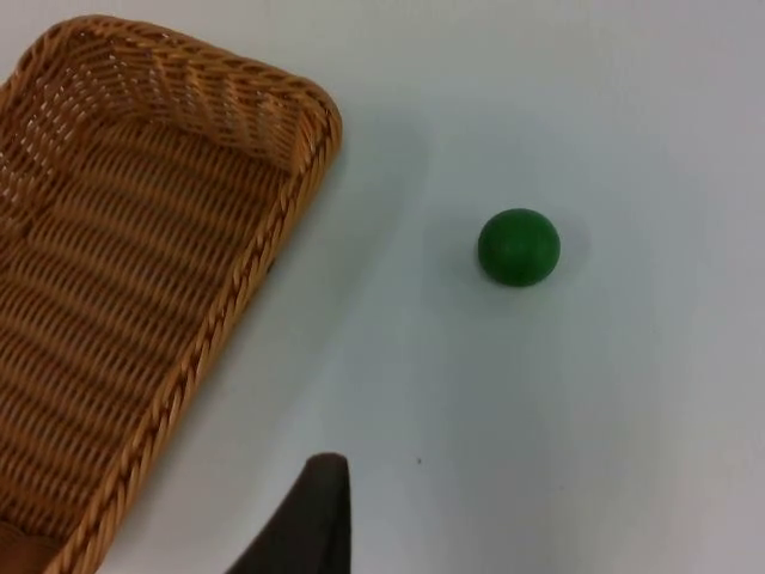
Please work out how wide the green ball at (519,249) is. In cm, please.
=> 4.4 cm
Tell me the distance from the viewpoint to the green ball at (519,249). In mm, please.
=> 382 mm
